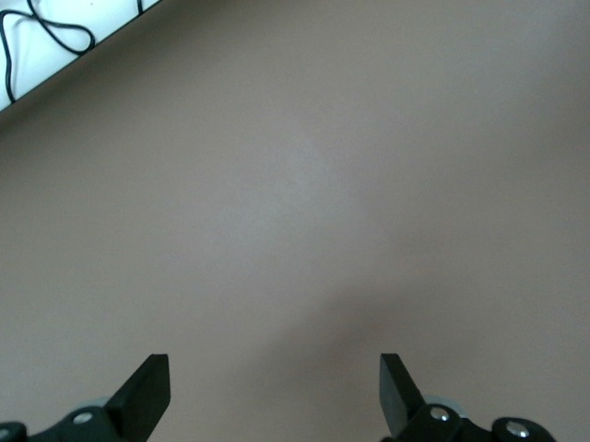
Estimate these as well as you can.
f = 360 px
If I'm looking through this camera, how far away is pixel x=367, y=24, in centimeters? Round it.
49 cm
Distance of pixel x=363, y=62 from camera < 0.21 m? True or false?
false
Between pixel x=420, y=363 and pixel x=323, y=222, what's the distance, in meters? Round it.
0.22 m
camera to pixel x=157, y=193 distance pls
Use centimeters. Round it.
48 cm
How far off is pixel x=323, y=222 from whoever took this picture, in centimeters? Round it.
47 cm
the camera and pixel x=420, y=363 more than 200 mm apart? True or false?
true
